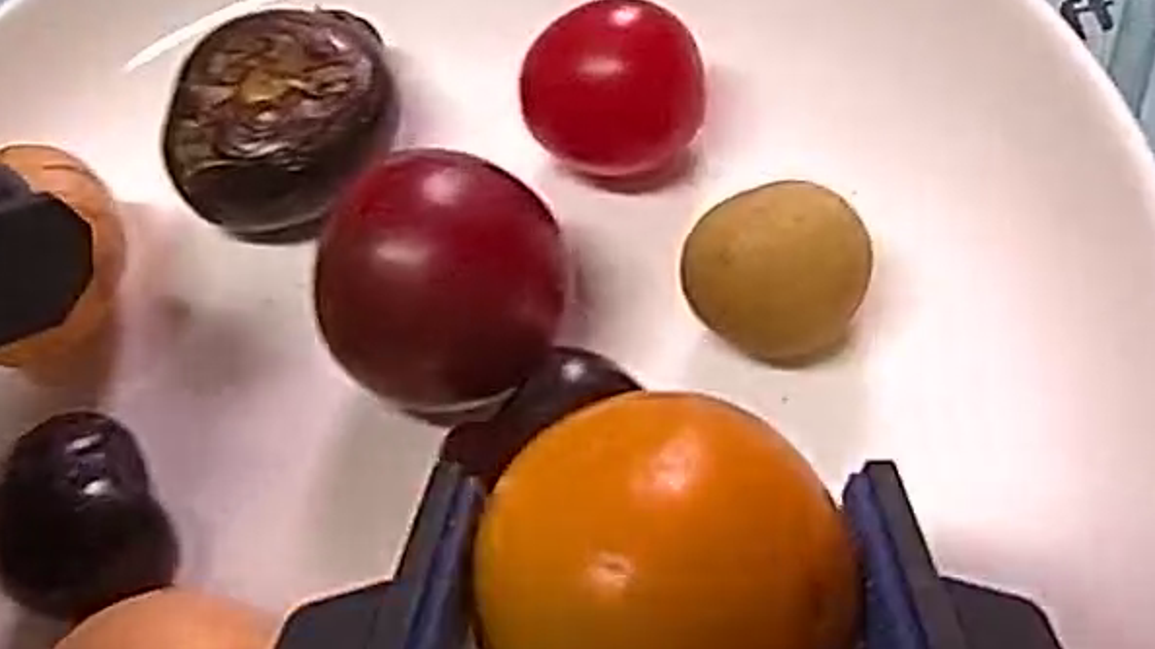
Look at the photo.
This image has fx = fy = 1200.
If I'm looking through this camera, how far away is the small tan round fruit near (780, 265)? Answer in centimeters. It's about 17.5 cm away.
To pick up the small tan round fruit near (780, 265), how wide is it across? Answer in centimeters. I'd say 2.8 cm.
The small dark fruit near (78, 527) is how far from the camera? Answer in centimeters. The small dark fruit near (78, 527) sits about 16.1 cm away.
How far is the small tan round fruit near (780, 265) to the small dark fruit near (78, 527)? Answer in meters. About 0.114 m, straight-line.
